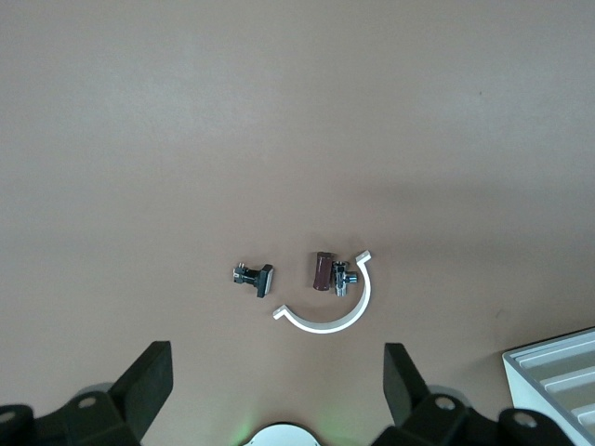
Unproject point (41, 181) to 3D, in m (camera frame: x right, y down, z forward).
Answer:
(-0.427, -0.075, 0.589)

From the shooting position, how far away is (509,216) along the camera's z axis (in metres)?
0.603

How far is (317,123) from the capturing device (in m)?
0.567

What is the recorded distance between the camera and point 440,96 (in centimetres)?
55.7

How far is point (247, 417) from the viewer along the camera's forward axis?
2.282 feet

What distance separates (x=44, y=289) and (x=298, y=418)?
1.725ft

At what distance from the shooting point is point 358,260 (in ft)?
1.971

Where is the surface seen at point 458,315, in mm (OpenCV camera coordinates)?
(285, 159, 646)

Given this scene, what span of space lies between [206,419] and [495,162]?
27.63 inches

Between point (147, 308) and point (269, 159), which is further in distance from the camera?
point (147, 308)

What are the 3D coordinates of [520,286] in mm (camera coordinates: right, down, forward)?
(389, 106, 633)

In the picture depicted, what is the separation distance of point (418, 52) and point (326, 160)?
8.35 inches

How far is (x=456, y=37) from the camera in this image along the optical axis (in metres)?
0.538

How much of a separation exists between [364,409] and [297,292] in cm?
27.6

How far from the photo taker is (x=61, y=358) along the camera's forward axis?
0.665 meters

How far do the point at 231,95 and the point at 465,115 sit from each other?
1.209 feet

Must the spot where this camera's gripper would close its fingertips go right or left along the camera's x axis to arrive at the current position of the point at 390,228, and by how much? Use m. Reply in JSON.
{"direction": "right", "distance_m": 0.161}

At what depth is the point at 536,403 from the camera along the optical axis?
0.568 metres

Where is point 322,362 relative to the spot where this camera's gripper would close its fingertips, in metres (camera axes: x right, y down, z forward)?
(0.051, 0.190, 0.503)

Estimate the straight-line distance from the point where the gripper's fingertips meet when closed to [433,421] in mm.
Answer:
82

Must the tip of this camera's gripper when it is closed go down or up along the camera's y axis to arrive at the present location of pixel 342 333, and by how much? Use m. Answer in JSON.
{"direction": "down", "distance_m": 0.130}

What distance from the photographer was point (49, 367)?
669 mm

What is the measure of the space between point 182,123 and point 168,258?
22.9 cm

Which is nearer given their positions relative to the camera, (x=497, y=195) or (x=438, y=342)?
(x=497, y=195)

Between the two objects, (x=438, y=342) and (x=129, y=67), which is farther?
(x=438, y=342)
